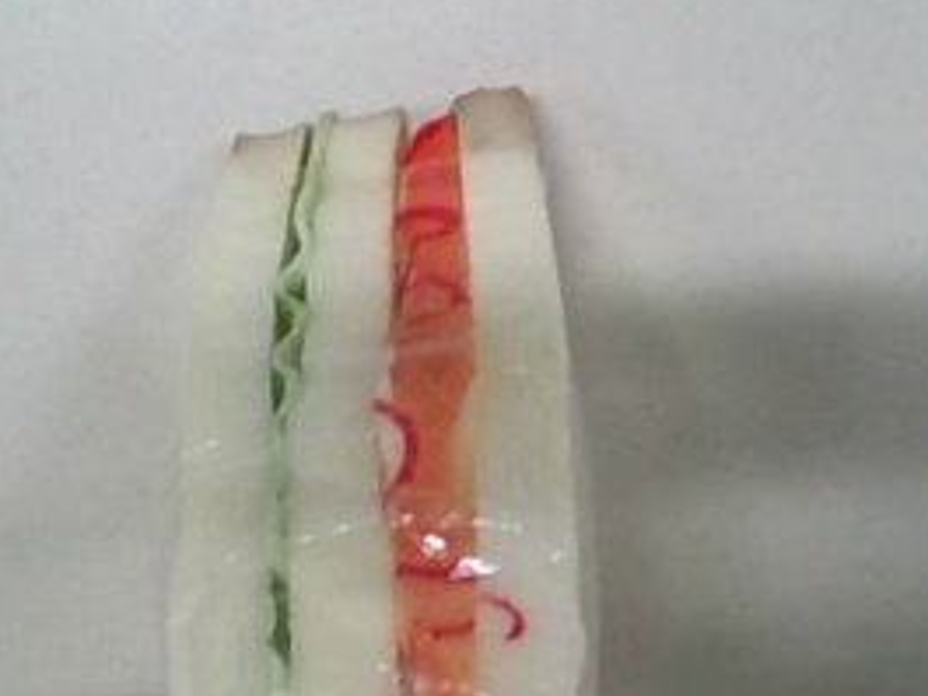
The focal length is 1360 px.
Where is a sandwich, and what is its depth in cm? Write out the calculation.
Position in the image: (383, 648)
Opposite edges: (166, 650), (593, 650)
Apparent size = 593 - 166 = 427 px
Real size ≈ 4.9 cm
Distance from the camera = focal length × real size / apparent size = 1360 × 4.9 / 427 = 15.6 cm
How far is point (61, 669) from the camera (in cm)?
22.6
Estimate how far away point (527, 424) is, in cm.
17.0
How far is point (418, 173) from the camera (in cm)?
19.5
